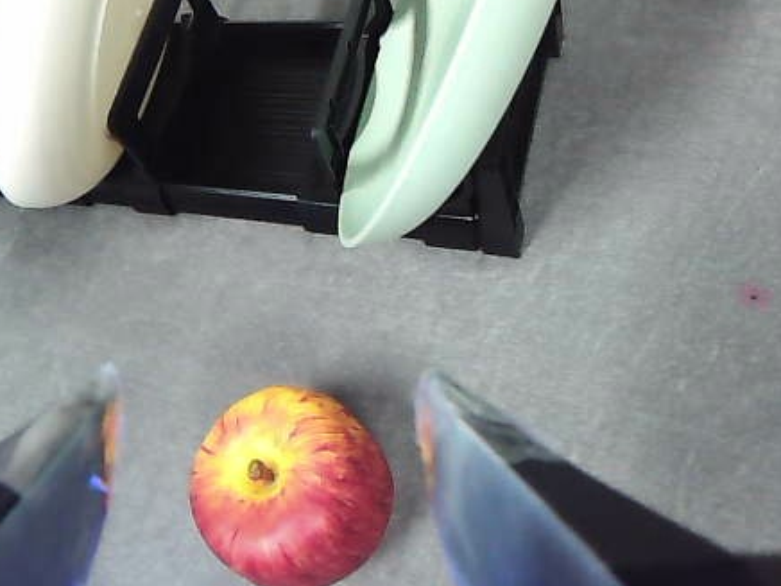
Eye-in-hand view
Q: Measure the width of the apple seen at <292, 486> from the image.
A: 71 millimeters
Q: I want to know how far the apple seen at <292, 486> is from the camera.
A: 274 millimeters
